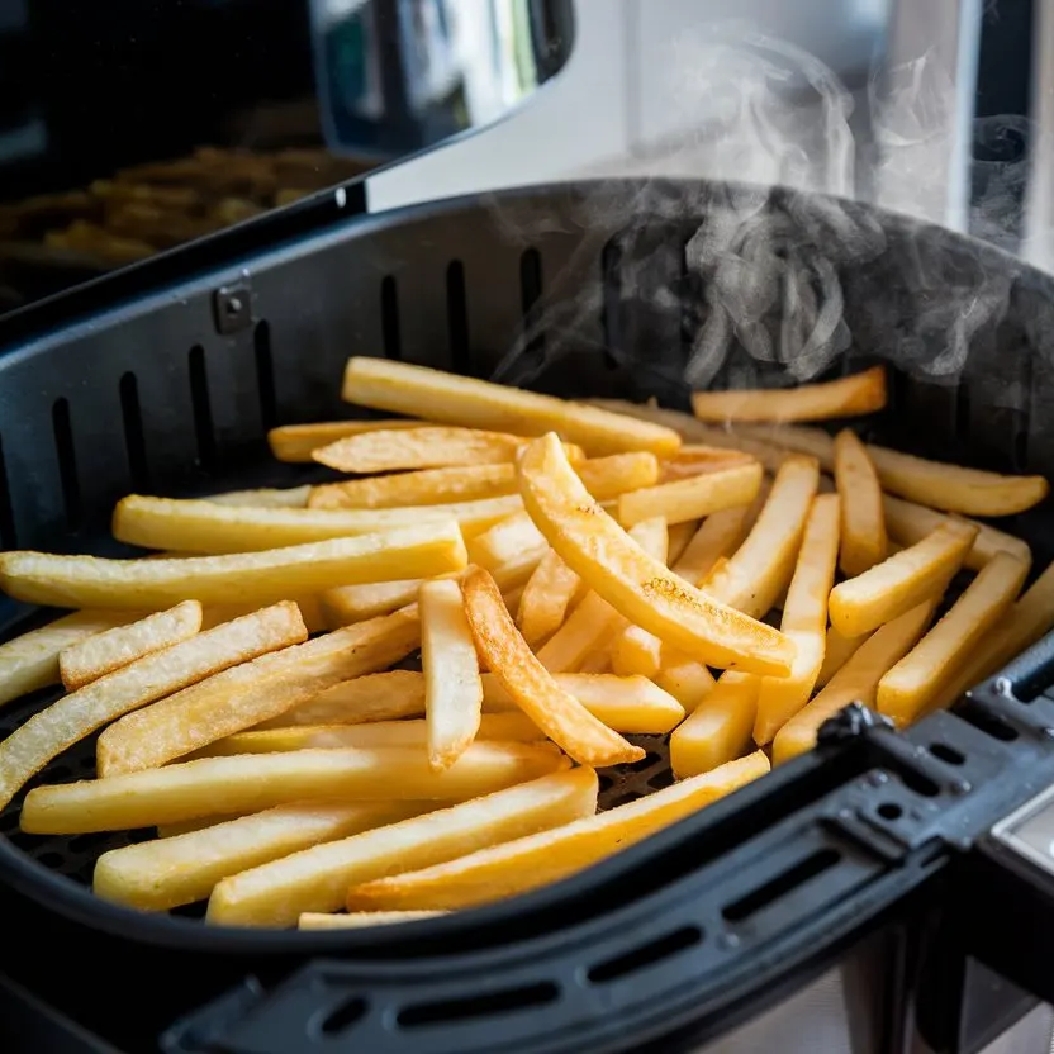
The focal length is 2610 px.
What's the distance to the french fry located at column 280, row 786 from the camera position?
A) 403 mm B) 861 mm C) 3940 mm D) 1842 mm
A) 403 mm
Compare the depth of the spot at pixel column 169, row 124 and the spot at pixel column 642, row 229. Which is farther?
A) the spot at pixel column 169, row 124 B) the spot at pixel column 642, row 229
B) the spot at pixel column 642, row 229
the depth at the spot at pixel column 22, row 506?
A) 472 mm B) 289 mm
A) 472 mm
How far do you reckon the spot at pixel column 642, row 229 is from the french fry located at column 280, row 786?
A) 78 mm B) 170 mm
B) 170 mm
From the spot at pixel column 169, row 124, how far is the spot at pixel column 25, row 497?
A) 75 mm B) 19 mm C) 37 mm D) 152 mm
A) 75 mm
